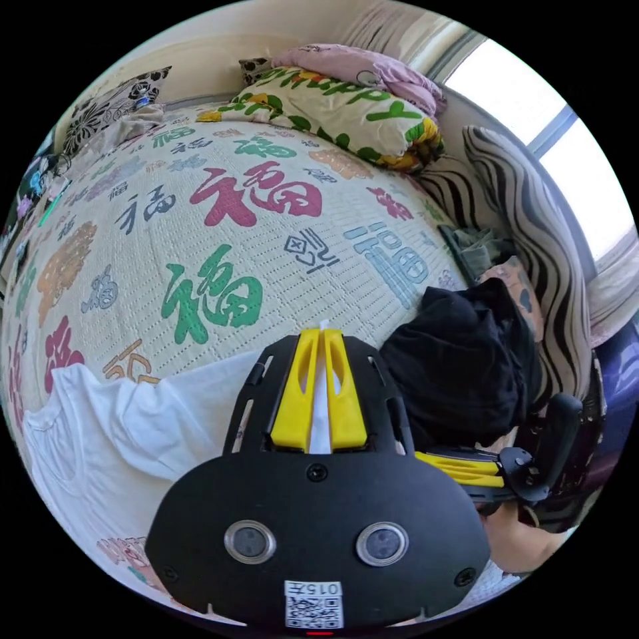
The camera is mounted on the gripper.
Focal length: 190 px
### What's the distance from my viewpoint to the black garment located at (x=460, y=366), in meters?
0.189 m

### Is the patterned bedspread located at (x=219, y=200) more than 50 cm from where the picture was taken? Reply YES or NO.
NO

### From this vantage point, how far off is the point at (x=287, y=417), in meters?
0.068 m

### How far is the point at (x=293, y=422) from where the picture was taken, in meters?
0.067 m

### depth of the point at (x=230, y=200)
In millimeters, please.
243 mm

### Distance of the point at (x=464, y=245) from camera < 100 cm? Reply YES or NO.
YES

